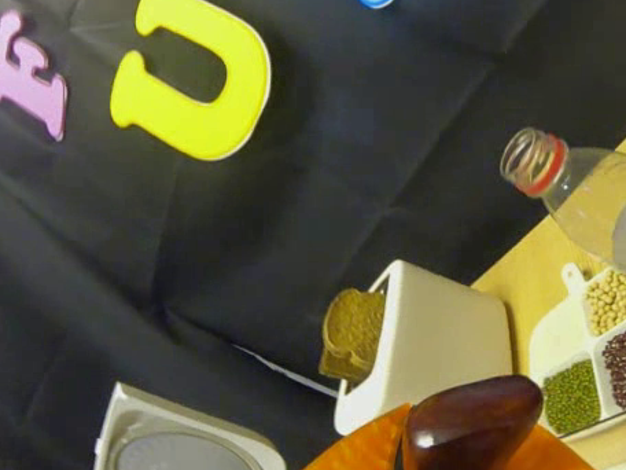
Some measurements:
The surface at (470, 131) appears at a camera distance of 57.0 cm.
From the surface at (470, 131) to the surface at (213, 425) it is 55.7 cm.
Weighing the surface at (313, 271) against the surface at (213, 425) for camera distance, the nearer is the surface at (213, 425).
Between the surface at (247, 46) and the surface at (577, 271), the lens is nearest to the surface at (577, 271).
The depth at the surface at (69, 205) is 111.3 cm.
The distance from the camera to the surface at (129, 216) is 100.2 cm.
